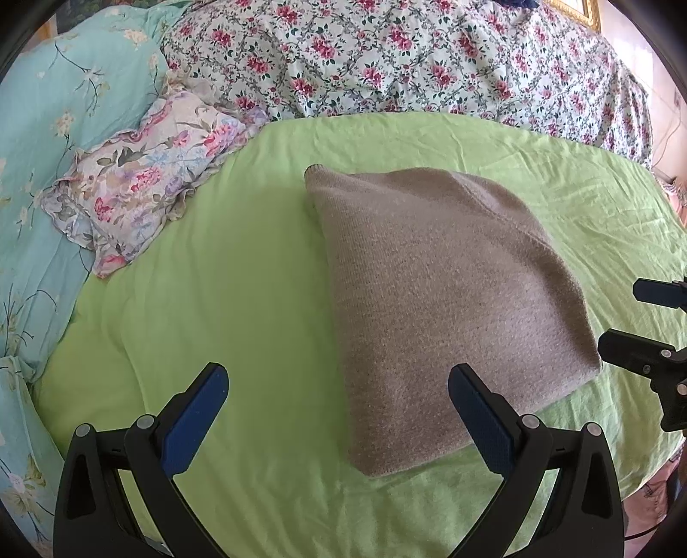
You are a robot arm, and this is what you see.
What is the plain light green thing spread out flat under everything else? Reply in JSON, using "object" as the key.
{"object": "bed sheet"}
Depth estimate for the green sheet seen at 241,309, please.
about 25.8 centimetres
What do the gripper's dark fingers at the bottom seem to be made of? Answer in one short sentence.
They look like black plastic with dark blue pads on the tips.
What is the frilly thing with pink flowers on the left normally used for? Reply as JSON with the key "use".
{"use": "resting the head on or decorating a bed"}
